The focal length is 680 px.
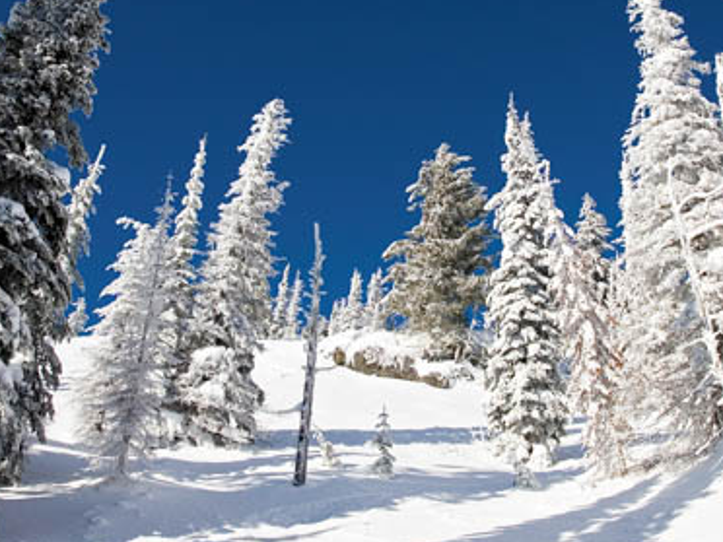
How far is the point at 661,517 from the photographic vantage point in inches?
634

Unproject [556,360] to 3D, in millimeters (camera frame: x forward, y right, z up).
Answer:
(25678, 7388, -3258)

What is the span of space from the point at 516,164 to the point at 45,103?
758 inches

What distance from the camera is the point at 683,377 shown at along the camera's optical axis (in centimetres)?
1916

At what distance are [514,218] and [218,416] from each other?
14194 mm

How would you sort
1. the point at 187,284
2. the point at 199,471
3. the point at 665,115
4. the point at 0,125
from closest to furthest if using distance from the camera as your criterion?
the point at 0,125, the point at 665,115, the point at 199,471, the point at 187,284

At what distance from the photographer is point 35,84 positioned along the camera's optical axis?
1444cm

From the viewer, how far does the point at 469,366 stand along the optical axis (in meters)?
42.1

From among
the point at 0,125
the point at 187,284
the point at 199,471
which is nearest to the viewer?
the point at 0,125

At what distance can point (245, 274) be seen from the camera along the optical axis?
29.3m

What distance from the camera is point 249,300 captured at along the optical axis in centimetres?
2914

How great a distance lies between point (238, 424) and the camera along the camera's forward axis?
1121 inches

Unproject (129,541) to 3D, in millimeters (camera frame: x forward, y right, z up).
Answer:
(15499, -4880, -5642)

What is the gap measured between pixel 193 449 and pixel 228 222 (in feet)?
30.5

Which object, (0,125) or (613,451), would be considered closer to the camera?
(0,125)

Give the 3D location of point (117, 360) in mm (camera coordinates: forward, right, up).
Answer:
(22104, -7546, -2675)

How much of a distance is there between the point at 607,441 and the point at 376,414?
15.8 m

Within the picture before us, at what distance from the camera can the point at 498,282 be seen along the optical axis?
27.0 meters

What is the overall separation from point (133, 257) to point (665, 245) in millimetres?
19389

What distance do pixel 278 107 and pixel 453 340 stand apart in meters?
18.0

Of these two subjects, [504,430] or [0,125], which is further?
[504,430]

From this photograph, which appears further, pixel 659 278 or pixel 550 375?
pixel 550 375

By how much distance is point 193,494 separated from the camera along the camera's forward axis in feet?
67.6
